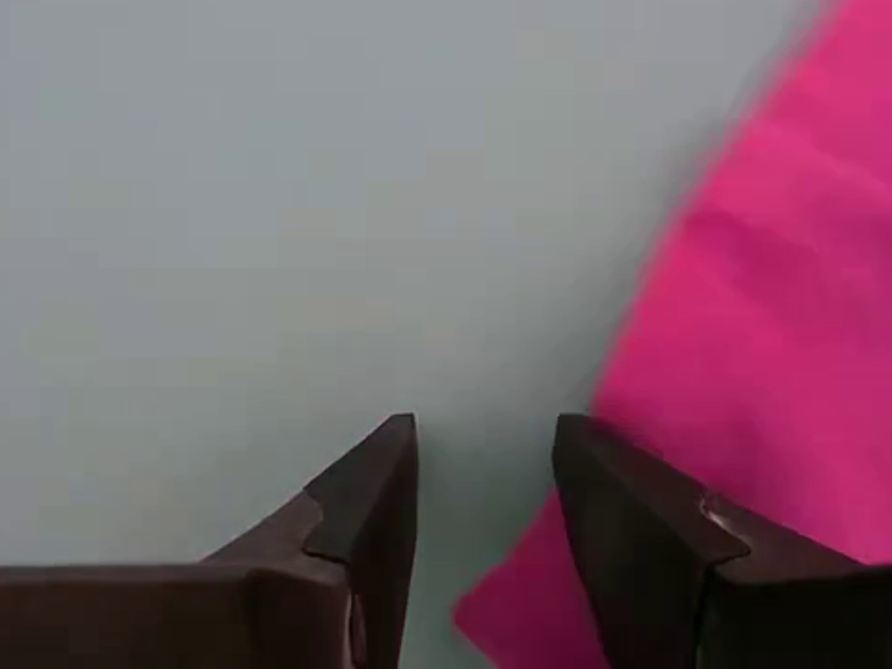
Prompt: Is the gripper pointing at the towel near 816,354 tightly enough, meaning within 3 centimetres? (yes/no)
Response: no

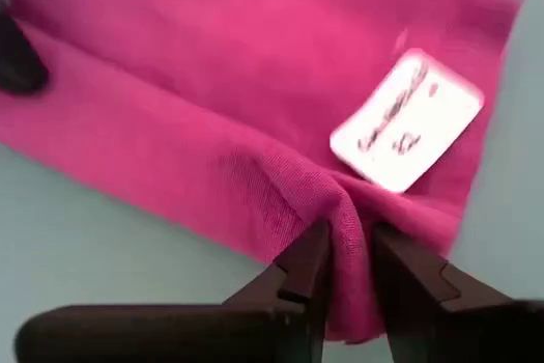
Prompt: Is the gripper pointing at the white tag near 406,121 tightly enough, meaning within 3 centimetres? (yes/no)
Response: no

